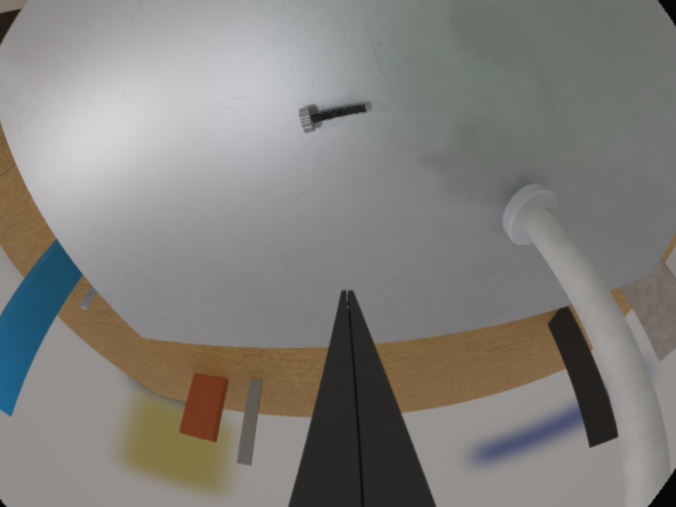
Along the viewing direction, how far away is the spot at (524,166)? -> 240 mm
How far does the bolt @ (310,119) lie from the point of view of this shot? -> 200 mm
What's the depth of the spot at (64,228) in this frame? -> 289 mm
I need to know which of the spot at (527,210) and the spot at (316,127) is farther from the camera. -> The spot at (527,210)
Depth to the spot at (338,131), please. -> 226 mm
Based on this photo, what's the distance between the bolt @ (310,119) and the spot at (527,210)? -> 275 mm
